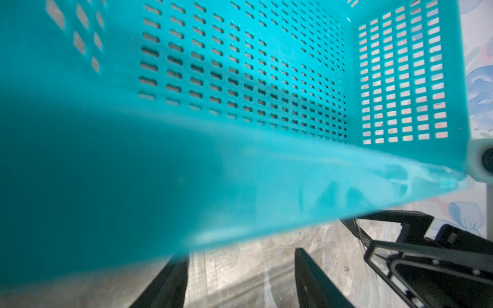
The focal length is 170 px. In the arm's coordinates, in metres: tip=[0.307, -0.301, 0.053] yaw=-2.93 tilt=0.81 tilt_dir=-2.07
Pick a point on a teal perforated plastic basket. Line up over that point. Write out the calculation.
Teal perforated plastic basket: at (247, 86)
Going straight down, the gripper lands at: (213, 235)
Offset right in the picture ≈ 0.028 m
Offset up in the picture ≈ 0.114 m
Picture right, in the arm's axes = (cos(yaw), sin(yaw)) = (cos(-2.93), sin(-2.93)) = (-0.978, -0.210)
Picture up, in the arm's axes = (-sin(yaw), cos(yaw)) = (0.210, -0.978)
Move = offset right × picture right + offset up × picture up = 0.028 × (-0.978, -0.210) + 0.114 × (0.210, -0.978) = (-0.003, -0.117) m
New position = tip + move = (0.307, -0.301) + (-0.003, -0.117) = (0.304, -0.418) m
Length of the move = √((-0.003)² + (-0.117)²) = 0.117 m
Lined up before moving (within 0.02 m)? 0.117 ≥ 0.02, so no
